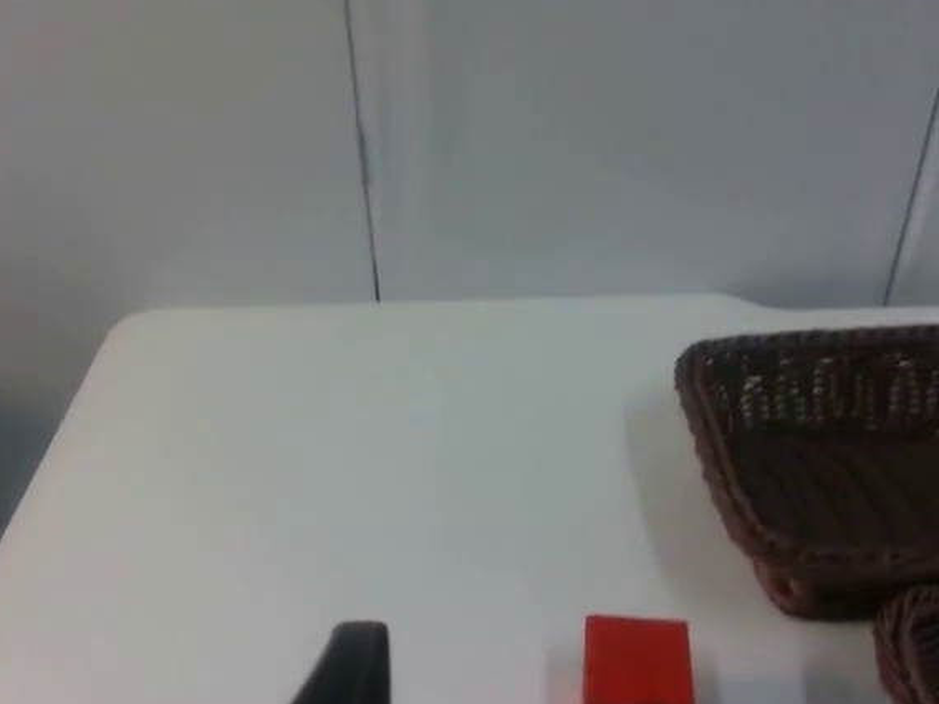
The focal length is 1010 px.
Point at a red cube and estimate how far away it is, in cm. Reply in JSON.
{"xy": [636, 688], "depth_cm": 46.0}
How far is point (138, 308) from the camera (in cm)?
83.0
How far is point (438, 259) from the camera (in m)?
0.788
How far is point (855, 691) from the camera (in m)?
0.509
